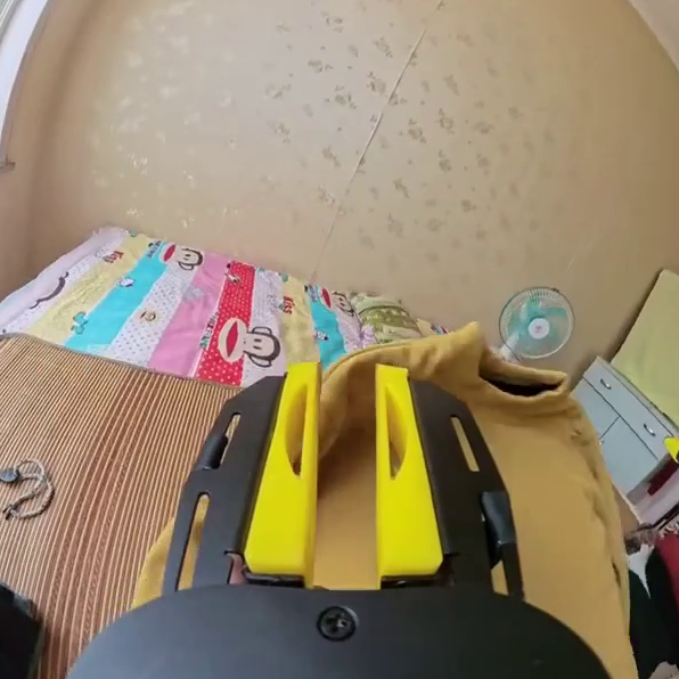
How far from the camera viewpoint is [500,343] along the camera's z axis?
70.08 inches

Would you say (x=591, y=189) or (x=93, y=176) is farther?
(x=591, y=189)

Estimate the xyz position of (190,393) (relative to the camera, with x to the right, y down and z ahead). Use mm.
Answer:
(-319, 110, 639)

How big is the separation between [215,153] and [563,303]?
5.426 feet

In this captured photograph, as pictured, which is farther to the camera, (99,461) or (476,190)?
(476,190)

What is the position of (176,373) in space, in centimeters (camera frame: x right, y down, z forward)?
(-37.1, 6.9, 67.3)

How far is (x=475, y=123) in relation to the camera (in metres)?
1.184

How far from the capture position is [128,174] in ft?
3.565

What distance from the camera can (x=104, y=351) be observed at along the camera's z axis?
0.624 metres

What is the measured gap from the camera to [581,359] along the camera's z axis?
201.7cm

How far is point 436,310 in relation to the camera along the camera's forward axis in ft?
5.343

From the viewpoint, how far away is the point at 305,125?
1.130 meters

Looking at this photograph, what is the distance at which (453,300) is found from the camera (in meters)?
1.610

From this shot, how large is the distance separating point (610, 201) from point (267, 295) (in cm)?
201.9

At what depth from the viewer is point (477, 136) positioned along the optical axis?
1216mm

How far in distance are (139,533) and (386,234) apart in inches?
54.12

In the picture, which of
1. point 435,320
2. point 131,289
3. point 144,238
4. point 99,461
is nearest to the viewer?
point 99,461

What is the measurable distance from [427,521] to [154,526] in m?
0.488

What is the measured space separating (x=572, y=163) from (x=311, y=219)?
141.3cm

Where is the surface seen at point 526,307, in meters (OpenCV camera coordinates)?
(0.894, -0.173, 1.385)

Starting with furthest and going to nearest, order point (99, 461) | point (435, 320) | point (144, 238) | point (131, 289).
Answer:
point (435, 320) → point (144, 238) → point (131, 289) → point (99, 461)

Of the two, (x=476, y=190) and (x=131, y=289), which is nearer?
(x=131, y=289)

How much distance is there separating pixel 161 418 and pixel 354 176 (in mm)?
1162
